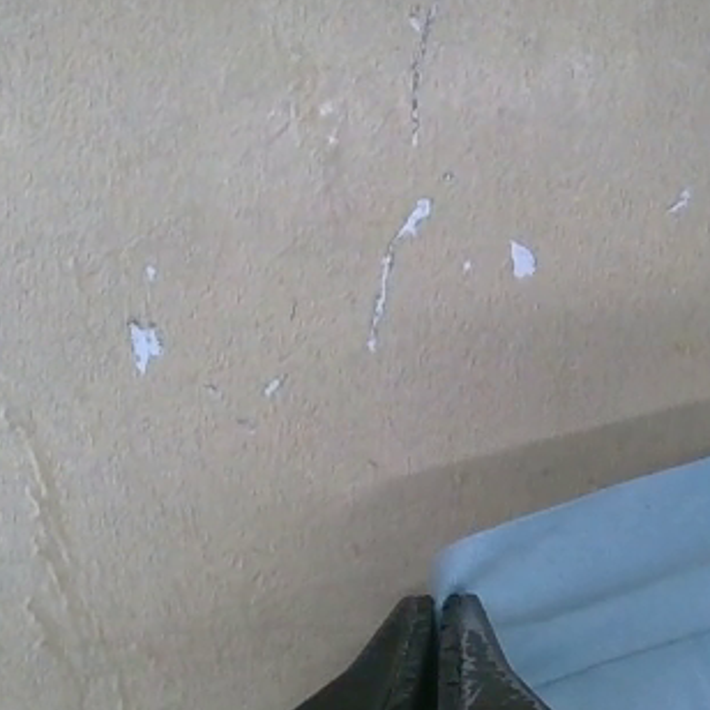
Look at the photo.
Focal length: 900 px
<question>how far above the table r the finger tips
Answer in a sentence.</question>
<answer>The tips are 2.1 cm up.</answer>
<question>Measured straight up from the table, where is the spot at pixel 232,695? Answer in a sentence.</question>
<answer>It's 0.0 cm up.</answer>
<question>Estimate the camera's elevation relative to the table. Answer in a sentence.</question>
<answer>It's 16.6 cm up.</answer>
